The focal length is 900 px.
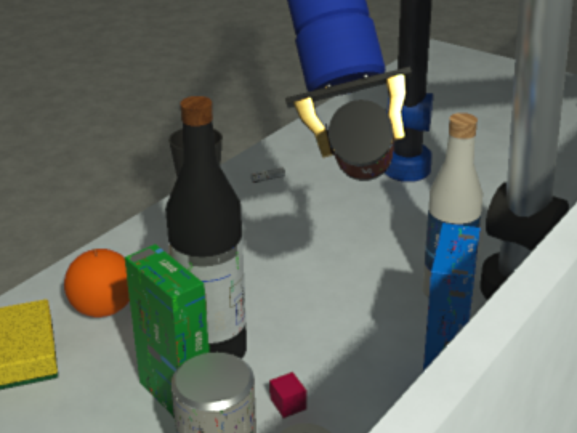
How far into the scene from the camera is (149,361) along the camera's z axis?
36.07 inches

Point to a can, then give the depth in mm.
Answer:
(215, 420), 785 mm

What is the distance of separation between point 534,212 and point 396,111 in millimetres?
276

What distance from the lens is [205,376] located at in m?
0.809

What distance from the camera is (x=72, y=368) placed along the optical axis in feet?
3.227

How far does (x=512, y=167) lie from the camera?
97.3 cm

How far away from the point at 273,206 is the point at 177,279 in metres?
0.434

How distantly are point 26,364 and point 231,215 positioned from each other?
273 mm

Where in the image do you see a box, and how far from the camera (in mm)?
(164, 318), 848 mm

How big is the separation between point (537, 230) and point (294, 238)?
33.6 cm

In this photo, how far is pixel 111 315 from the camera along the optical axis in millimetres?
1048

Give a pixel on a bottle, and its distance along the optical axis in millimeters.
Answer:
(209, 230), 879 millimeters

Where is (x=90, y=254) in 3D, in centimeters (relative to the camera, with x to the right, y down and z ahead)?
(-22.7, 4.3, 103.6)

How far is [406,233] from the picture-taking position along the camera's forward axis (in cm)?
119.8

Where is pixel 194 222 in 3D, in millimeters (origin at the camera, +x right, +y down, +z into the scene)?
(-91, 5, 875)

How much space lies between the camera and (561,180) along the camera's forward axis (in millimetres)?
1312

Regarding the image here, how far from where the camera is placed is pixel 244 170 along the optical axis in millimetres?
1347
